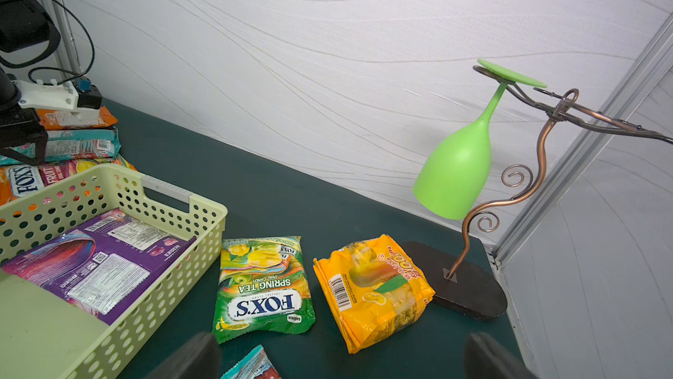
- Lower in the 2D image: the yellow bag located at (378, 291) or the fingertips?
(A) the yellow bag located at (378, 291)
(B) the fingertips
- (B) the fingertips
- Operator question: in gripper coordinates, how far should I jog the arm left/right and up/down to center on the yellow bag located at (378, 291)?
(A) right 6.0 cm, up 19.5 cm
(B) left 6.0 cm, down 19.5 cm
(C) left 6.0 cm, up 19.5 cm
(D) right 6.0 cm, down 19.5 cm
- (D) right 6.0 cm, down 19.5 cm
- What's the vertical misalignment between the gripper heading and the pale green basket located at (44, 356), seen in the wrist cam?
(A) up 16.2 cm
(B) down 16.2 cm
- (B) down 16.2 cm
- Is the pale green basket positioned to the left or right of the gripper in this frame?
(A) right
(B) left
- (B) left
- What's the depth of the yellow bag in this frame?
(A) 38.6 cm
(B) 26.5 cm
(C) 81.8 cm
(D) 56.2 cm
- (A) 38.6 cm
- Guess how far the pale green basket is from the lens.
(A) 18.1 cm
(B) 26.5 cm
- (B) 26.5 cm
